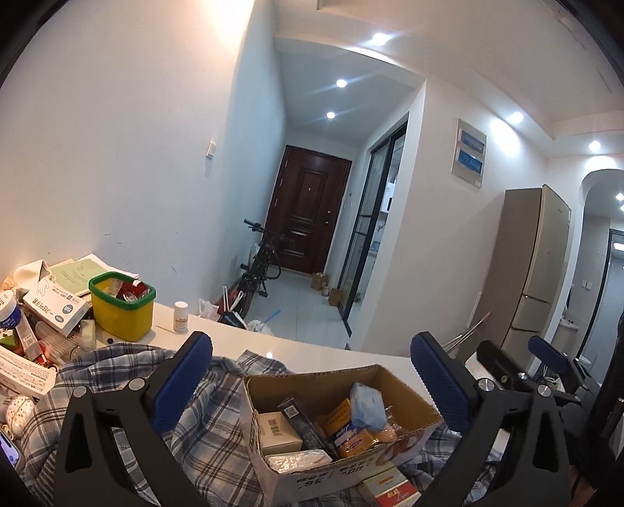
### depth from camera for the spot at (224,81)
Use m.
Approximately 0.943 metres

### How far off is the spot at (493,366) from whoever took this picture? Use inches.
Approximately 4.6 inches

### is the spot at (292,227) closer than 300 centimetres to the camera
No

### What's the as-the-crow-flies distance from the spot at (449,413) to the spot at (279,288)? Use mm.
Approximately 3228 millimetres

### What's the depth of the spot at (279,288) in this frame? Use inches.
Approximately 127.7 inches

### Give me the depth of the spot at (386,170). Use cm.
Approximately 241.6 centimetres

